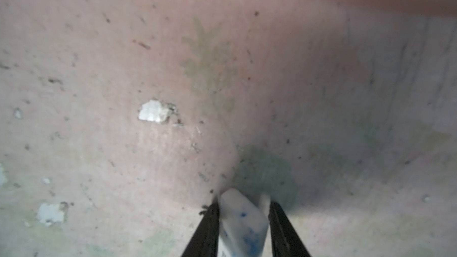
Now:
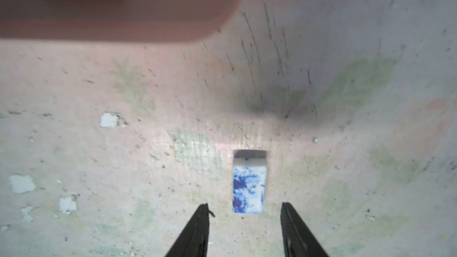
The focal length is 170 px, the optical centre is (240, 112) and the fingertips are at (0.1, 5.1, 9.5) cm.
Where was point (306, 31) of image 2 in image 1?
out of view
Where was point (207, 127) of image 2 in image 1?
[295, 154]
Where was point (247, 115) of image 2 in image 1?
[357, 150]
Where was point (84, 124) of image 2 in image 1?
[112, 108]
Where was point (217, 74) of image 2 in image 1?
[346, 84]
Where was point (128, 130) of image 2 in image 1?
[179, 133]
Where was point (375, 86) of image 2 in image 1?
out of view
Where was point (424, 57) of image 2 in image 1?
out of view
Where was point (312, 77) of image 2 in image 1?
out of view
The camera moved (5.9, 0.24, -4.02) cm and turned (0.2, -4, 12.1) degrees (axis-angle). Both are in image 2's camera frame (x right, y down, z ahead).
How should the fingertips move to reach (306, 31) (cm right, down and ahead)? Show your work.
Match in image 1: out of view, so can't triangulate
Depth ≈ 9.9 cm
Right of the camera ≈ 3.8 cm
Down from the camera ≈ -4.4 cm
Offset = (right, down, depth) - fingertips = (3.8, -4.4, 9.9) - (0.1, 5.1, 9.5) = (3.7, -9.5, 0.4) cm
Would the fingertips close on that exact spot? no
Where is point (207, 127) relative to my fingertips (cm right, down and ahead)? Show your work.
Match in image 1: (295, 154)
Lens distortion: small
Corrected for the turn = (295, 154) rotated by (-0.2, 4, -12.1) degrees = (316, 142)
Shift in x = 316 - 207 = 109 px
Pixels from centre = 316 - 240 = 76 px
Depth = (focal length · move right - pixels from centre · move ahead) / shift = (170 · 5.9 - 76 · (-4.02)) / 109 = (1003 - (-305.52)) / 109 = 1308.52 / 109 = 12.0 cm
Right of the camera = (x - centre x) · depth / focal length = (207 - 240) · 12.0 / 170 = -2.3 cm
Down from the camera = (y - centre y) · depth / focal length = (127 - 112) · 12.0 / 170 = 1.1 cm
Offset = (right, down, depth) - fingertips = (-2.3, 1.1, 12.0) - (0.1, 5.1, 9.5) = (-2.4, -4.0, 2.5) cm
Would the fingertips close on that exact spot? no
